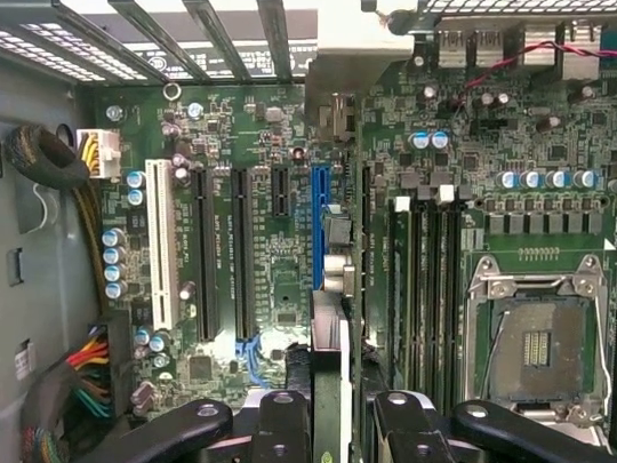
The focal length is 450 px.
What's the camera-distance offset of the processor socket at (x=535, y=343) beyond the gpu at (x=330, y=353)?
around 113 millimeters

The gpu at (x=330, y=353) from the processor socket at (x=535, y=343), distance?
around 164 millimeters

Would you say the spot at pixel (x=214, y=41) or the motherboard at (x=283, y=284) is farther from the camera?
the motherboard at (x=283, y=284)

